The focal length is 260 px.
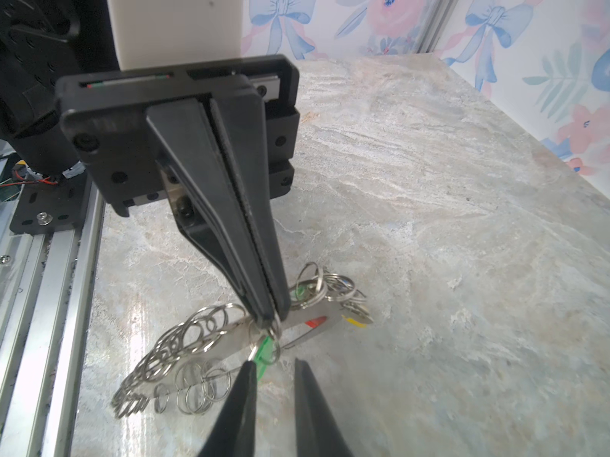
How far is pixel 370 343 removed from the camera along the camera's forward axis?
25.6cm

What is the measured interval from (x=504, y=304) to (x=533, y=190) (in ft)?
0.708

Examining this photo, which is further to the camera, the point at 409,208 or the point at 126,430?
the point at 409,208

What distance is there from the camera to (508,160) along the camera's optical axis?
0.462 meters

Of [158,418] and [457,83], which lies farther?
[457,83]

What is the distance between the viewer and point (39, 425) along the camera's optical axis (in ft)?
0.580

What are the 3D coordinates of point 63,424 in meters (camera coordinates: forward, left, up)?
(0.179, 0.188, -0.143)

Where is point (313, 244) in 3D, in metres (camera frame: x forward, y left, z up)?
(0.306, -0.007, -0.018)

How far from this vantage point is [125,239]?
26.8 centimetres

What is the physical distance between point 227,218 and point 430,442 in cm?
24.9

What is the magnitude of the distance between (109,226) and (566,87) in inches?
28.79

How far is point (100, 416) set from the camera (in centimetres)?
18.5

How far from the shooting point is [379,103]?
50.9 cm

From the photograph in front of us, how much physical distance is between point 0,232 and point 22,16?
23.5 centimetres

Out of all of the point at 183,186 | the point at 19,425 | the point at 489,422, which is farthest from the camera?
the point at 489,422

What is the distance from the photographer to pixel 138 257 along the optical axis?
26.0cm

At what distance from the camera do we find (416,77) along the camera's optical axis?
590mm
